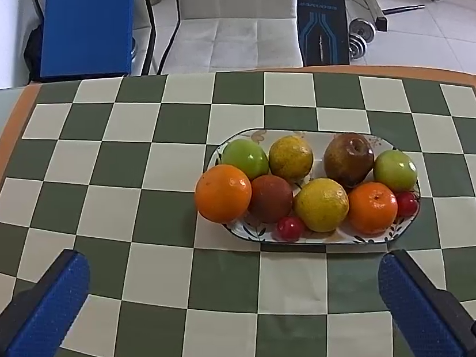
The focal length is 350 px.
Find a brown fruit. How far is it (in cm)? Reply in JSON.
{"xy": [349, 154], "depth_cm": 39.7}
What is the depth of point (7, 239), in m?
0.411
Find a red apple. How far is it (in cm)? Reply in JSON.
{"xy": [407, 203], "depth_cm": 37.8}
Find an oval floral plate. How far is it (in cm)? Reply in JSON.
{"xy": [247, 226], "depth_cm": 40.5}
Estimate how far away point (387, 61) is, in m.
1.594
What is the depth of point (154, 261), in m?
0.396
